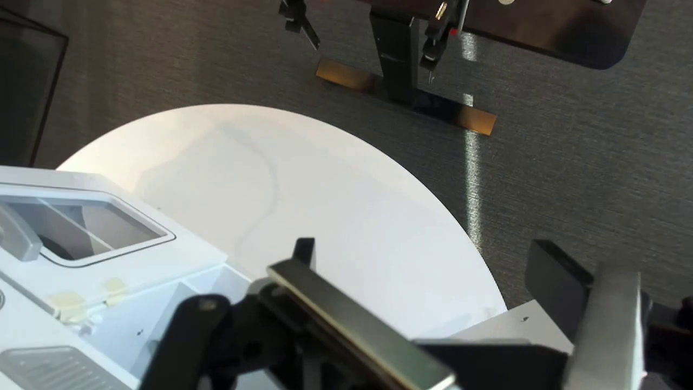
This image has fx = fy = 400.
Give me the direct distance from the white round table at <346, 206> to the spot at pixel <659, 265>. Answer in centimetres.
117.9 cm.

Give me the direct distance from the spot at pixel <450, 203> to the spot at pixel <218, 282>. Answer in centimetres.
94.7 cm.

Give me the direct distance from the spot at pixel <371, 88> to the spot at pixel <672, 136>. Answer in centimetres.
95.9 cm.

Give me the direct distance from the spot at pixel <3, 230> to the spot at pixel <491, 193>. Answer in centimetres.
125.6 cm.

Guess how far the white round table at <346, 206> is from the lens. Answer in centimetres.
63.9 cm.

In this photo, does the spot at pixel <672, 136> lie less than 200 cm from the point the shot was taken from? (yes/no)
Yes.

